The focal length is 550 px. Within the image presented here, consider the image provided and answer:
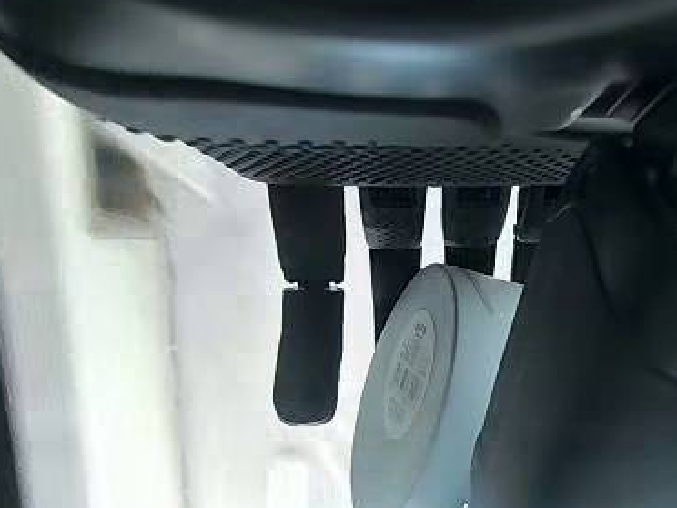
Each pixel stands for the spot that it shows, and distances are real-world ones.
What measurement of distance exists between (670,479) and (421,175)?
0.074m

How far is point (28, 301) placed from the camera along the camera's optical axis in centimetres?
38.2

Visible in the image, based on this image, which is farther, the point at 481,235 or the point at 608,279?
the point at 481,235

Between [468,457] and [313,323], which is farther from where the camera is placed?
[313,323]

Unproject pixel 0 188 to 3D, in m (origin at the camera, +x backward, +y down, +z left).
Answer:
(-0.374, -0.037, 0.196)

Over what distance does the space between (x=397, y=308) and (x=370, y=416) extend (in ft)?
0.087

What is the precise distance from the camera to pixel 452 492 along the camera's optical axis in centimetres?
9.4

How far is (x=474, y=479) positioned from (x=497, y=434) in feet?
0.036

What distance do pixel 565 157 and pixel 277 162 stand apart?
5.3cm

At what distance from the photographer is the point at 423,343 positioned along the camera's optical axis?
11.3 centimetres

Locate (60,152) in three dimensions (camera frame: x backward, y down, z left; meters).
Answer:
(-0.382, -0.061, 0.166)

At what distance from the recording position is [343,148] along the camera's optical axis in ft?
0.285

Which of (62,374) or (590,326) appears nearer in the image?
(590,326)

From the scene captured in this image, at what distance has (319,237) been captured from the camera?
155 mm

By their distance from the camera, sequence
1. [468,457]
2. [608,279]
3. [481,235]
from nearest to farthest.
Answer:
1. [608,279]
2. [468,457]
3. [481,235]

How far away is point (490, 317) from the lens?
102 millimetres

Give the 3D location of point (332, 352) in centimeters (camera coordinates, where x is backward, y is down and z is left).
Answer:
(-15.6, 2.8, 0.1)

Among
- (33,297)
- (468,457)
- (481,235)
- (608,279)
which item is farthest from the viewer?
(33,297)

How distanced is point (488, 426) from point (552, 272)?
25 millimetres

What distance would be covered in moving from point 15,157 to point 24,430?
17.1cm

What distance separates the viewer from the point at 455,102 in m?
0.054

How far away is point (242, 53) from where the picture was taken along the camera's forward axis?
0.054m

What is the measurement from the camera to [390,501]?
0.102 metres
